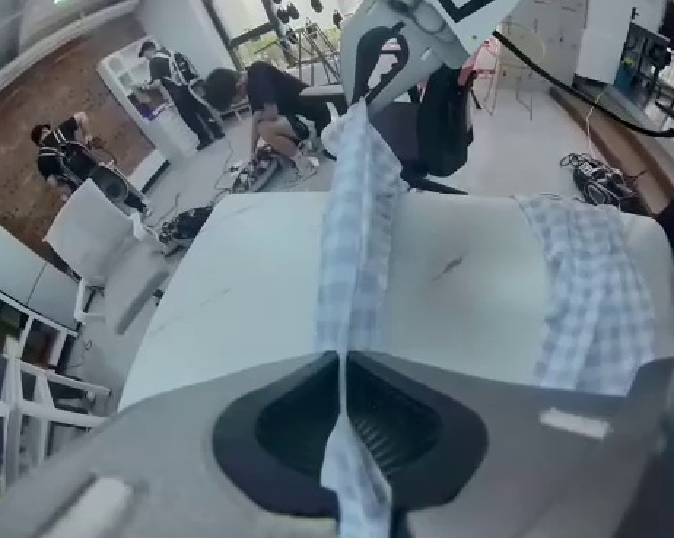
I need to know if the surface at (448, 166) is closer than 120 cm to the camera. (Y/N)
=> Y.
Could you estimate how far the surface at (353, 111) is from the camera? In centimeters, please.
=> 20.2 cm.
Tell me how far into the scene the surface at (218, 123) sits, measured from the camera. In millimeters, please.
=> 2744 mm.
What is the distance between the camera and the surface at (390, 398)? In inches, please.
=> 3.1 in.
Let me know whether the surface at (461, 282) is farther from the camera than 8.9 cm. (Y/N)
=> Y.
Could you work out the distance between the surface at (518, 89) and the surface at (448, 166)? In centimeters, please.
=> 220.5 cm.
